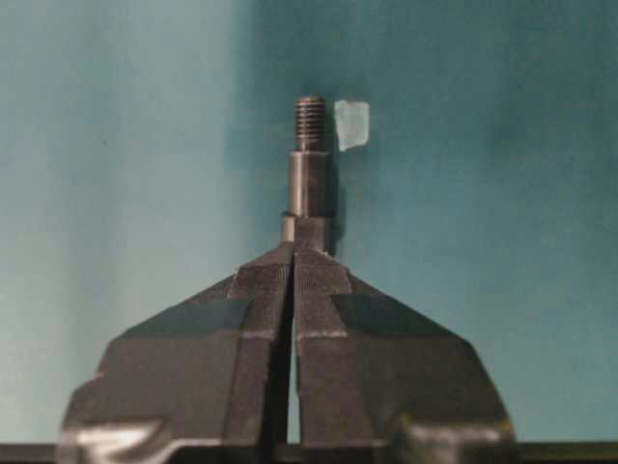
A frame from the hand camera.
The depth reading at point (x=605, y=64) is 22.0 cm.
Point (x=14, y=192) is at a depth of 22.9 cm.
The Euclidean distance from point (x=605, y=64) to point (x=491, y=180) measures 5.5 cm.
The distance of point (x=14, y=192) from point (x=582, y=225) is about 21.0 cm.
